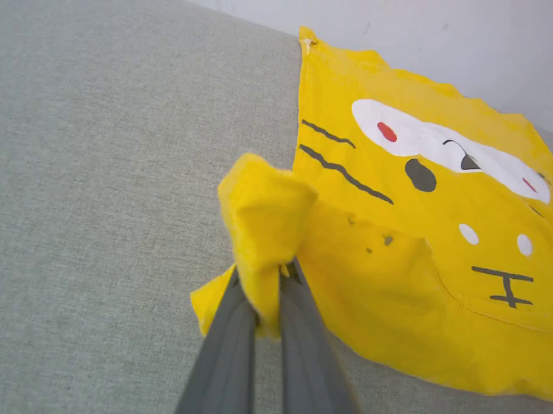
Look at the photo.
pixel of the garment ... column 446, row 190
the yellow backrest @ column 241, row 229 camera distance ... Yellow backrest not found
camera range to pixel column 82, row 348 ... 13.4 centimetres
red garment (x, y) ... Red garment not visible
